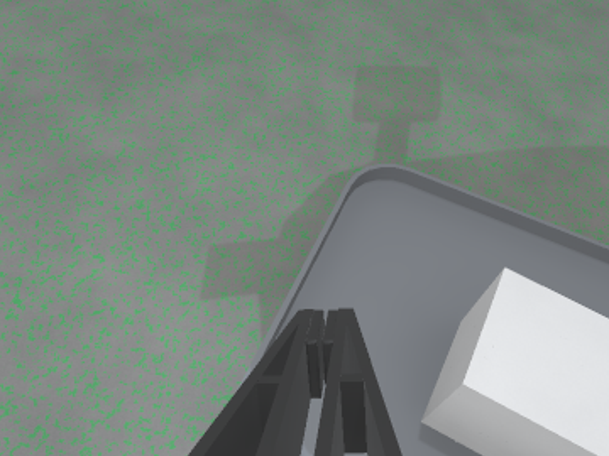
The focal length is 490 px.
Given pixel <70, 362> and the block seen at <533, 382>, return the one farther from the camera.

Pixel <70, 362>.

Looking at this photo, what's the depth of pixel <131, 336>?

~0.204 meters.

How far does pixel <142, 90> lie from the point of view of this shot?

~0.285 meters.

